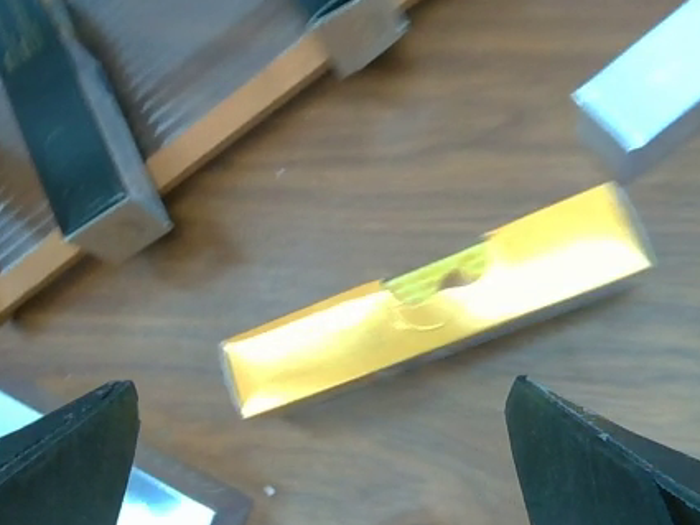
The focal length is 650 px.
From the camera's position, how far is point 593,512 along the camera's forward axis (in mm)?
101

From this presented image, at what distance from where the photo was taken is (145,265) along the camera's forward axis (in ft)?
1.254

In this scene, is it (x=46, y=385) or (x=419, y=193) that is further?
(x=46, y=385)

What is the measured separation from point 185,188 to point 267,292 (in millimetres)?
86

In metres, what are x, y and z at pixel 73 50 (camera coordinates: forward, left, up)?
(0.357, 0.151, 0.116)

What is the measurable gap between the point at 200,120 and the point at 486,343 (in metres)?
0.197

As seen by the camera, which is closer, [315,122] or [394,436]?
[394,436]

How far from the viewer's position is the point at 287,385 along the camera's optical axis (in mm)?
287

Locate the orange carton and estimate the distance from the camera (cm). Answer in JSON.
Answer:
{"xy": [445, 306], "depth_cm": 27.7}

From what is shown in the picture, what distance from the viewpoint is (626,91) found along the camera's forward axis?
0.285m

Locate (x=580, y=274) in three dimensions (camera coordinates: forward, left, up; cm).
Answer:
(26.6, -9.3, -0.5)

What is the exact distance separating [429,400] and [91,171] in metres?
0.201

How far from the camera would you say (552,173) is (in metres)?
0.329

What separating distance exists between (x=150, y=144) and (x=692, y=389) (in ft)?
1.046

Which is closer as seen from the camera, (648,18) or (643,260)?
(643,260)

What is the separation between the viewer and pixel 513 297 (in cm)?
27.1

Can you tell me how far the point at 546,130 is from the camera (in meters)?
0.335

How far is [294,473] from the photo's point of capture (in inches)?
12.90
